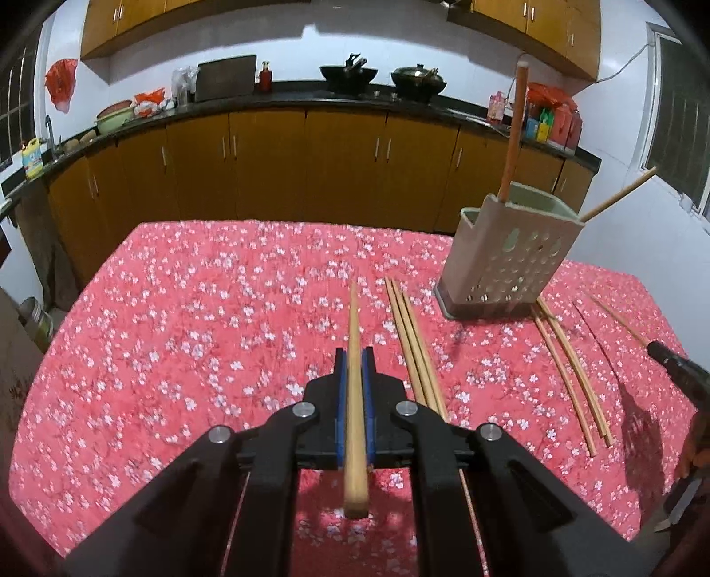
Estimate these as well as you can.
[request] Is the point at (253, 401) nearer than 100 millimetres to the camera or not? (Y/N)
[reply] N
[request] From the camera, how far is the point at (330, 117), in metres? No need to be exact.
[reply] Close to 1.08 metres.
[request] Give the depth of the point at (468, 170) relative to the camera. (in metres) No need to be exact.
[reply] The point at (468, 170) sits about 1.29 metres away.
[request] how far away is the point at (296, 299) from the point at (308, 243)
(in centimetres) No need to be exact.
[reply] Around 11 centimetres.
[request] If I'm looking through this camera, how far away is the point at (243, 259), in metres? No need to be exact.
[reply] Approximately 0.32 metres.
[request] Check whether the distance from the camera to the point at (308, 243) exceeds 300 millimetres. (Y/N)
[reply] Y
